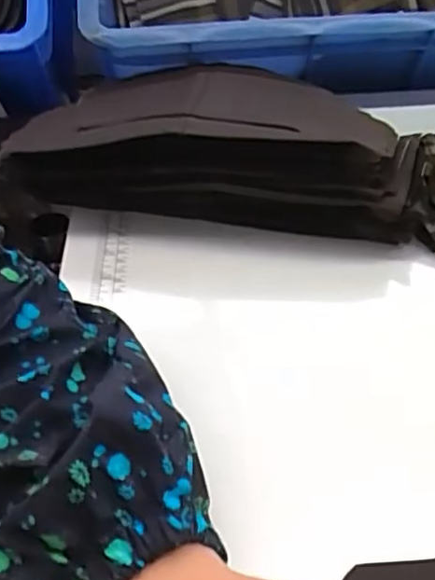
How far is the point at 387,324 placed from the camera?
15.86 inches

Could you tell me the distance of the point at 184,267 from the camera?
0.438 m

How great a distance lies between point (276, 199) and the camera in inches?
16.58

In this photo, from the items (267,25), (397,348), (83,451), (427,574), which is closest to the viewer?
(83,451)

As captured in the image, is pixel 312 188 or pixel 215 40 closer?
pixel 312 188

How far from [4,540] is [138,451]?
5.5cm

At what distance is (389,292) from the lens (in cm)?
40.7

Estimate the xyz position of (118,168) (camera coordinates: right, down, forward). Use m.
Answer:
(-0.066, -0.082, 0.425)

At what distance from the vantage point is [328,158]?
41.0 centimetres

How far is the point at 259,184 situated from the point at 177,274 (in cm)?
8.5

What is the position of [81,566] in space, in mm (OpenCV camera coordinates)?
(-48, 99, 221)

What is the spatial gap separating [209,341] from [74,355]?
0.487 feet

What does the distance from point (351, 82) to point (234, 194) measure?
275 millimetres

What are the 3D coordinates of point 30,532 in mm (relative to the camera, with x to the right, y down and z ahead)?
(-66, 87, 222)

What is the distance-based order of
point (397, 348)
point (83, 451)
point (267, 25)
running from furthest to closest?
point (267, 25) → point (397, 348) → point (83, 451)

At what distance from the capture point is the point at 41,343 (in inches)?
11.52

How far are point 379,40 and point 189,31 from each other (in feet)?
0.578

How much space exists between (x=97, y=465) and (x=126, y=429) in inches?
0.66

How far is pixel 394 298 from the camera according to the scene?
1.328 ft

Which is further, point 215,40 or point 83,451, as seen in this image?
point 215,40

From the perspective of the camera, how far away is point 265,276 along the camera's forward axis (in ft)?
1.407

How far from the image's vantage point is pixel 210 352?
0.425 metres

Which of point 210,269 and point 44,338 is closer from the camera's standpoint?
point 44,338
